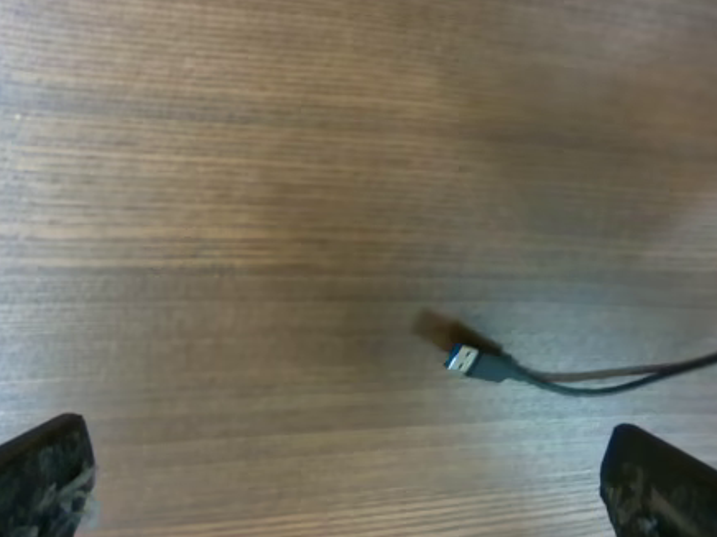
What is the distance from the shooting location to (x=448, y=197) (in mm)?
210

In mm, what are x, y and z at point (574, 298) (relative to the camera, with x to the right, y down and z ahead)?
(98, 13, 244)

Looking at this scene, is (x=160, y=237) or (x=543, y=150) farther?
(x=543, y=150)

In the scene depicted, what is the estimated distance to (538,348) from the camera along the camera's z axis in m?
0.250

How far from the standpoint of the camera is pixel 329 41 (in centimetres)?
17.8

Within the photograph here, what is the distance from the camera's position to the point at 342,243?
8.11 inches

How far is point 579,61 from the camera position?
20.2 centimetres

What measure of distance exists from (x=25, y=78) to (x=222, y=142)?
2.42 inches

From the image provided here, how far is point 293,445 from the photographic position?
23.5 cm

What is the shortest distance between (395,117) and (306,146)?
1.34 inches

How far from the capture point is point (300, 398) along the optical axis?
227mm

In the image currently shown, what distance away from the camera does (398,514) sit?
10.51 inches

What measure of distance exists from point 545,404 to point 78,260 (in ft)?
0.712

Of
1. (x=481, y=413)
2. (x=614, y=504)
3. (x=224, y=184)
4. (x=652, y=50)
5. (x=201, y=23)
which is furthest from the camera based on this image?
(x=481, y=413)

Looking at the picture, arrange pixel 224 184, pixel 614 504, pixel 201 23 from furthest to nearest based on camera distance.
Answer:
pixel 224 184
pixel 201 23
pixel 614 504

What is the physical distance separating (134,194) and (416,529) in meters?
0.213

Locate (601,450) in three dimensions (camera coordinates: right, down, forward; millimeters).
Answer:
(130, 98, 287)

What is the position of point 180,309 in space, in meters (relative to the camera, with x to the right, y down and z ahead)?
(-0.067, 0.015, 0.199)

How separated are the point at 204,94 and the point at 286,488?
17.3cm

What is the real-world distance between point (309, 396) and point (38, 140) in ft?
0.457

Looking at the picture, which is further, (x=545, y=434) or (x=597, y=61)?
(x=545, y=434)

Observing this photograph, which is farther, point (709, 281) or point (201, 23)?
point (709, 281)

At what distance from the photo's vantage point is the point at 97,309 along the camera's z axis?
0.192m
